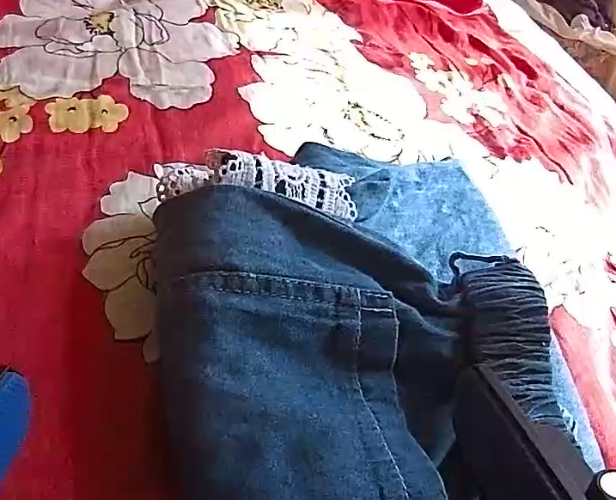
### Please give distance of point (393, 339) from the pants at pixel (308, 421). Report lengths in cm.
4.6

### what depth is the pants at pixel (308, 421) at
Report lengths in cm.
14.8

### From where the camera sits, does point (319, 59) lie nearer than point (362, 260)? Yes or no?
No.

### Estimate how far from the lens point (393, 339) is. Report lengths in cm.
17.9

### Depth check: is point (380, 273) in front of point (584, 170) from the camera's point of view? Yes or no?
Yes.

### What distance separates point (319, 59) from point (584, 170), in cm?
22.6

